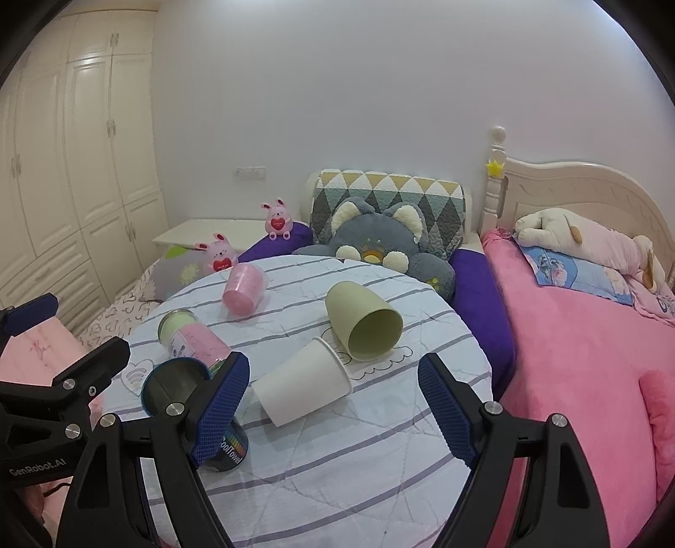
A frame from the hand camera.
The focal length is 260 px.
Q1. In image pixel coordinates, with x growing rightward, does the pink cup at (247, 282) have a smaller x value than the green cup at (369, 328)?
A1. yes

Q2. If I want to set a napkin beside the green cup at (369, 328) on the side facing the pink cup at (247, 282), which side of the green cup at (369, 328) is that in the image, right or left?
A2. left

